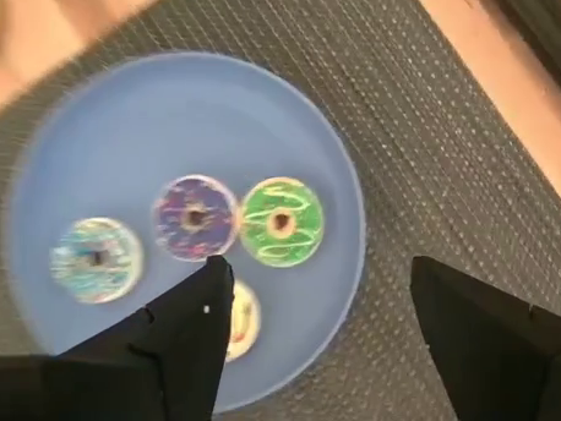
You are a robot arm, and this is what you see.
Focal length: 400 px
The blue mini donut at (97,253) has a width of 2 in.
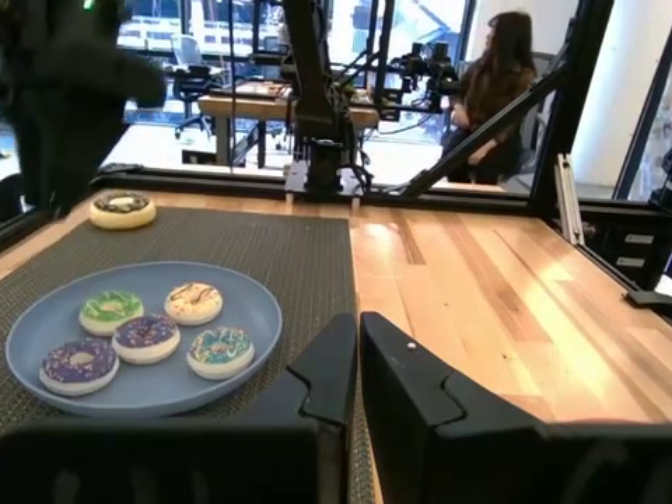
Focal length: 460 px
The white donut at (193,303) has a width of 2 in.
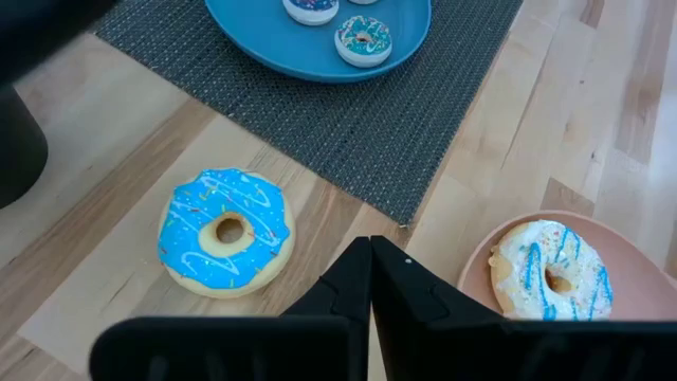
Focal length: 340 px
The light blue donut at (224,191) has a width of 3 in.
